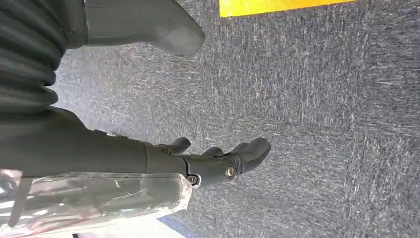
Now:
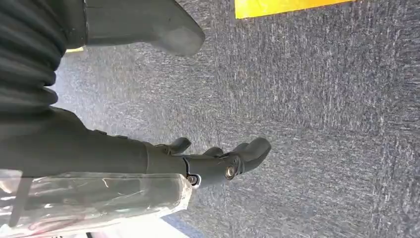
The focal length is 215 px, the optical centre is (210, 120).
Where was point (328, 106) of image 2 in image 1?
[305, 103]
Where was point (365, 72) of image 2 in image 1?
[338, 72]
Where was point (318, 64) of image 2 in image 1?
[297, 63]
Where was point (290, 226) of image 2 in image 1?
[271, 217]
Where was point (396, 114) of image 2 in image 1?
[364, 112]
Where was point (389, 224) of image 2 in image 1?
[358, 213]
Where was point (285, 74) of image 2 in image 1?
[266, 72]
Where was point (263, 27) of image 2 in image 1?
[246, 26]
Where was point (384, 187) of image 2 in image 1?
[353, 179]
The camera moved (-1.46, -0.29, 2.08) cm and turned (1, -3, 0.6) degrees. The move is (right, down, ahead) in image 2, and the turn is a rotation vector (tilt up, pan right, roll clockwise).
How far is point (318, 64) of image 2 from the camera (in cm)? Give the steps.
Match in image 1: (297, 63)
Lens distortion: small
With the camera's turn undone = (297, 63) rotated by (-1, 3, -0.6) degrees = (309, 65)
Shift in x = 309 - 318 = -9 px, too small to triangulate
Estimated depth ≈ 53.7 cm
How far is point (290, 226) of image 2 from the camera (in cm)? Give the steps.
Match in image 1: (271, 217)
Lens distortion: small
With the camera's turn undone = (271, 217) rotated by (-1, 3, -0.6) degrees = (285, 222)
Shift in x = 285 - 290 = -5 px, too small to triangulate
Estimated depth ≈ 75.5 cm
